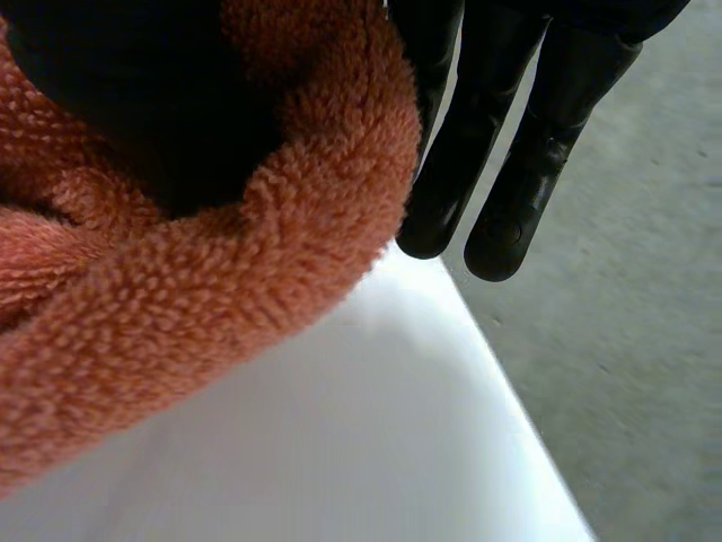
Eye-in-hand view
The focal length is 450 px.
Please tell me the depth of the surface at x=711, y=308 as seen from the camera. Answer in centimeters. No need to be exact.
The camera is 54cm from the surface at x=711, y=308.
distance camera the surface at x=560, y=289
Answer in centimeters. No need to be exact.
The camera is 53cm from the surface at x=560, y=289.
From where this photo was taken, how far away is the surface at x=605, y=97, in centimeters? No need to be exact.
46cm or so.
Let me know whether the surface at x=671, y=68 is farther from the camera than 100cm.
no
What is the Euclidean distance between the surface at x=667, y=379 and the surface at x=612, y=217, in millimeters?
About 240mm apart.
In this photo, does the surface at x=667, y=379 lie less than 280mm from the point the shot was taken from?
no
